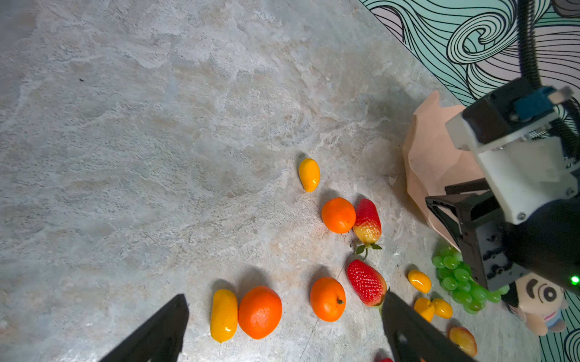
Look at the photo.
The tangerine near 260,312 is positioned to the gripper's left.
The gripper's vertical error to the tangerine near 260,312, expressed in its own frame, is 9 centimetres down.
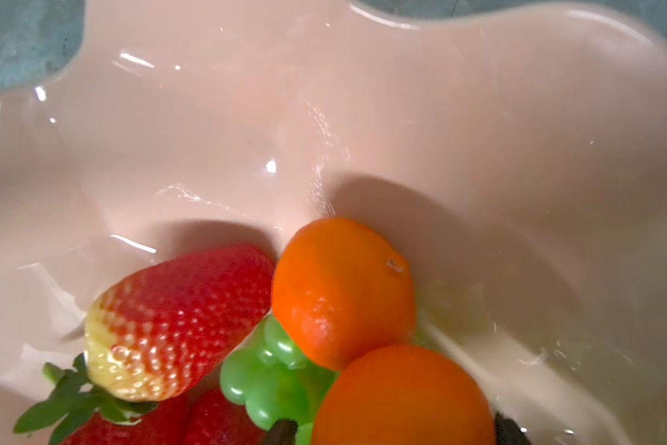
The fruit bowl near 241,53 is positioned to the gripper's left.
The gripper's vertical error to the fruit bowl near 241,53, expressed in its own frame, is 8 centimetres up.
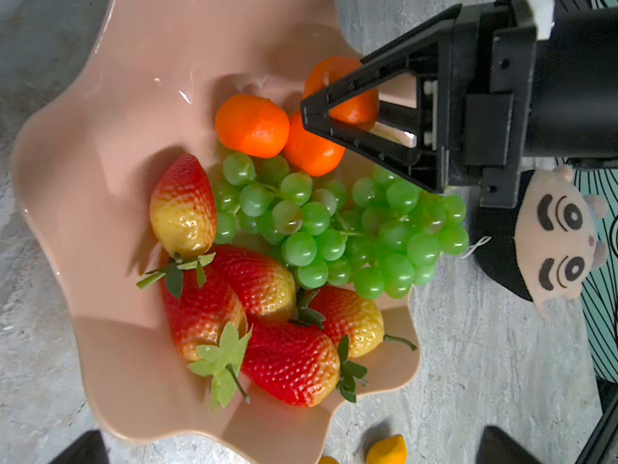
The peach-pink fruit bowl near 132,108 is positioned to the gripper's left.
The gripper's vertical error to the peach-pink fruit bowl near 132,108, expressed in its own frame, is 5 centimetres up.
